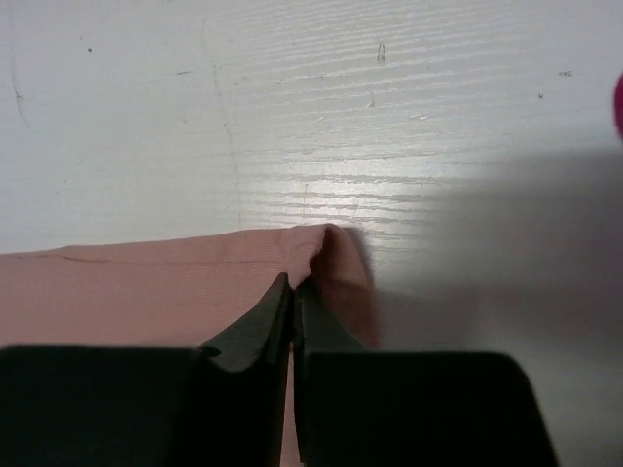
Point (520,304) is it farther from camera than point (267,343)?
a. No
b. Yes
b
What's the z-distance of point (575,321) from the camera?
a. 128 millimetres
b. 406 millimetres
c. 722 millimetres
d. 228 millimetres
a
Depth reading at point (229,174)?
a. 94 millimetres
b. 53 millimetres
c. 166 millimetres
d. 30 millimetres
c
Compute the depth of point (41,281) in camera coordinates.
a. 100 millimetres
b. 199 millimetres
b
